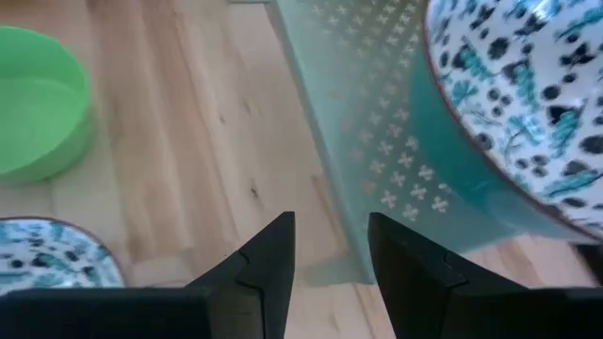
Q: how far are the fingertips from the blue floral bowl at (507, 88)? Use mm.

117 millimetres away.

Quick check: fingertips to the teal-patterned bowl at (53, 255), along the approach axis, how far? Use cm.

About 6.4 centimetres along the axis.

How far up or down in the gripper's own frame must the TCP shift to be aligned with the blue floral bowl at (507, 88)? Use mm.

Move 42 millimetres up.

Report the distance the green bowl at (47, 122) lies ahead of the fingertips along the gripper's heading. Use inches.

5.8 inches ahead.

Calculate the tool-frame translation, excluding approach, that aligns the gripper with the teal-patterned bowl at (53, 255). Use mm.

It's 166 millimetres left and 59 millimetres down.

